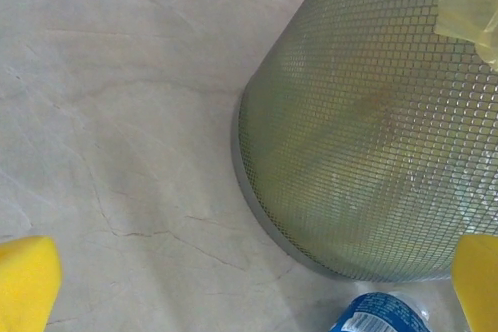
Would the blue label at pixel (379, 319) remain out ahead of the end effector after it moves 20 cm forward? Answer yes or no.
no
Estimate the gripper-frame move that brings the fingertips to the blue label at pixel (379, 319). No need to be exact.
right: 8 cm / down: 15 cm / forward: 9 cm
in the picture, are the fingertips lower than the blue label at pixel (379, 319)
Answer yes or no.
no
